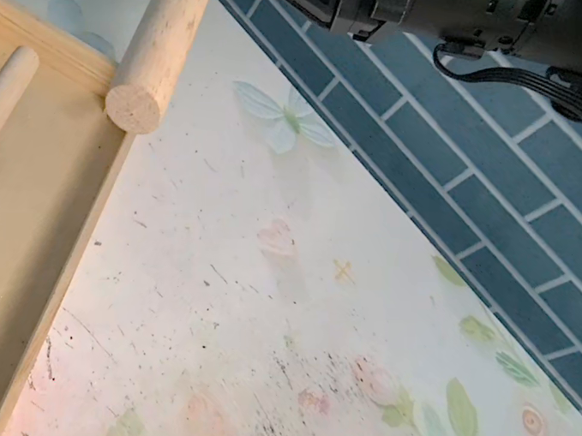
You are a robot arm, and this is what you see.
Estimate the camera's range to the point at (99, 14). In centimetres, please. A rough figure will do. 51 centimetres
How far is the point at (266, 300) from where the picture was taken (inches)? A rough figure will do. 19 inches
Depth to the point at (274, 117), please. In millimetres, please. 585 millimetres
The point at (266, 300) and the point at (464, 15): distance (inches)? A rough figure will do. 10 inches
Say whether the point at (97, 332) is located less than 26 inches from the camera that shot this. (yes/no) yes
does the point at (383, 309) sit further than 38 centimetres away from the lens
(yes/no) yes
